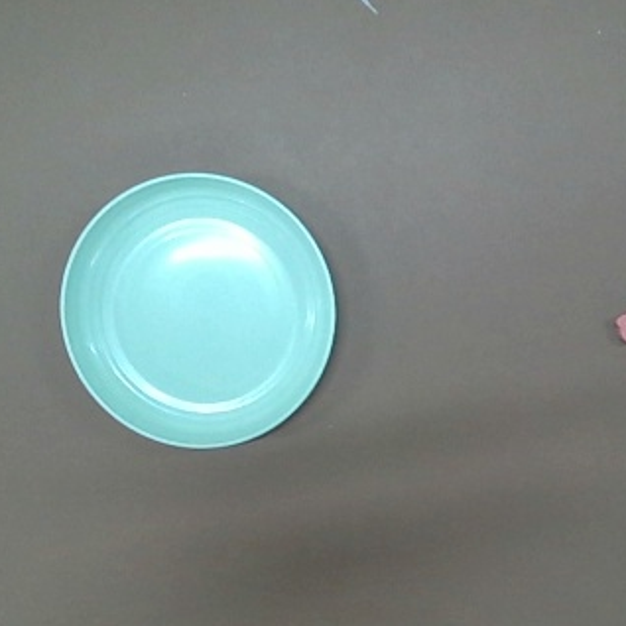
width across the green plate (cm) = 19.8
the green plate z distance from camera (cm) = 56.7
